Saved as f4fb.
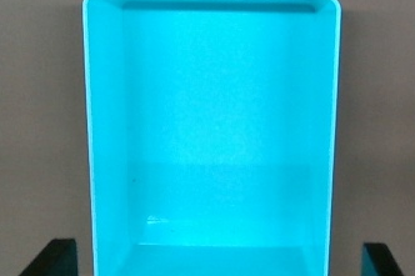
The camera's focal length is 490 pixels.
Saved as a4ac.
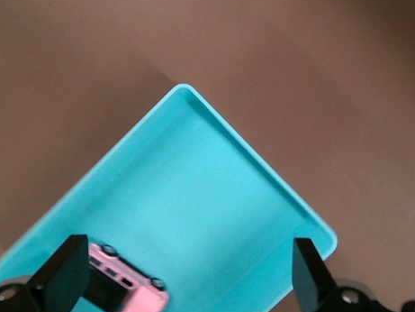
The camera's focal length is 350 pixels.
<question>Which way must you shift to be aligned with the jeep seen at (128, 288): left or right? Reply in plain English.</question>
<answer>Left, I think.</answer>
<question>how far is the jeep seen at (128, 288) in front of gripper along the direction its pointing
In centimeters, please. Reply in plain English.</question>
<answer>That'd be 24.3 centimeters.</answer>
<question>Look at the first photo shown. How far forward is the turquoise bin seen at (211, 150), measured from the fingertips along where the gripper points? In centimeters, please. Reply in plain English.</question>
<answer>40.4 centimeters.</answer>
